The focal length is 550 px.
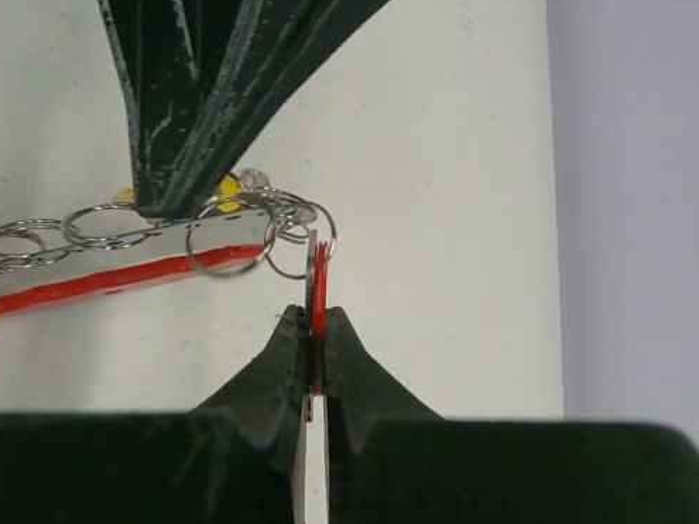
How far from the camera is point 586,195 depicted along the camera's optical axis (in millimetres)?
700

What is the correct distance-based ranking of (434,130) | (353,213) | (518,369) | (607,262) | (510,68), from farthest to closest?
1. (607,262)
2. (510,68)
3. (518,369)
4. (434,130)
5. (353,213)

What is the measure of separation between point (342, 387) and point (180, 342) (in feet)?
0.64

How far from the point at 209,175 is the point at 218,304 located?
165mm

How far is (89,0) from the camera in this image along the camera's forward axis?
24.5 cm

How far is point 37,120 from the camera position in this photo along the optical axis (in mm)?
222

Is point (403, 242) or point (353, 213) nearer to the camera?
point (353, 213)

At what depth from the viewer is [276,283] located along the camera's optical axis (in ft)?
1.05

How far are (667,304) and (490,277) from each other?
0.790 ft

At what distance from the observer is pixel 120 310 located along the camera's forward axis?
0.24 meters

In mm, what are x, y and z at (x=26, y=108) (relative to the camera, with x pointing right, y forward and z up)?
(-134, 219, 64)

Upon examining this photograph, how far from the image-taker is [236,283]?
29.7 cm

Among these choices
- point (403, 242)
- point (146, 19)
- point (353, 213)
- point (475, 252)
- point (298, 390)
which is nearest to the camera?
point (298, 390)

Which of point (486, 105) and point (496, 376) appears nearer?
point (496, 376)

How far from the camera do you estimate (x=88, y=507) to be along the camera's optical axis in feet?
0.10

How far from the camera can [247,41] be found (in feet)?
0.36

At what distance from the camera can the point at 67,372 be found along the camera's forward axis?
0.22m

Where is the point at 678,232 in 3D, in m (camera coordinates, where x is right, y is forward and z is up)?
(0.370, 0.632, 0.034)

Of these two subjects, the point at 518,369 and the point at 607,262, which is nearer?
the point at 518,369

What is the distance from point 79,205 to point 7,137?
0.126 feet

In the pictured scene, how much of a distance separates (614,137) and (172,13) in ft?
2.24

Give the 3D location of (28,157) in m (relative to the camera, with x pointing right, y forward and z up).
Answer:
(-0.132, 0.219, 0.043)

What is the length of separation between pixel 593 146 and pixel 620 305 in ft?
0.67
